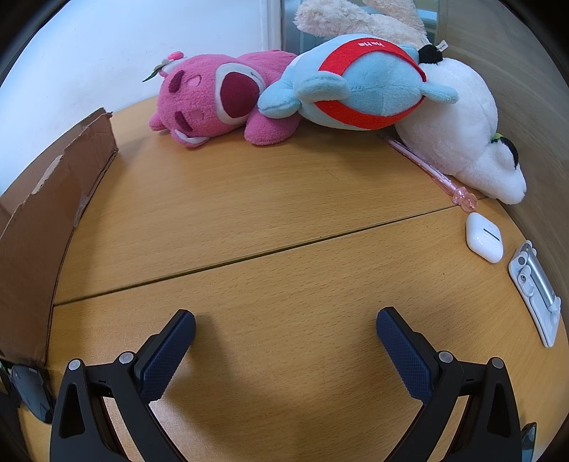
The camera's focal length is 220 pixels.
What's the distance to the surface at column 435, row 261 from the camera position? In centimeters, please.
About 13.4 cm.
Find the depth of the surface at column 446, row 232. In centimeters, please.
About 15.0 cm.
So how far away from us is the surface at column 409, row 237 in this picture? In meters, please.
About 0.146 m.
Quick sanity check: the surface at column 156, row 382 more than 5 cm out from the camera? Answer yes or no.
Yes.
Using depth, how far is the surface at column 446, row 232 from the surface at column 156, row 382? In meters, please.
About 0.216 m.
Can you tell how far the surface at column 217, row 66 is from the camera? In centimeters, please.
About 16.7 cm.
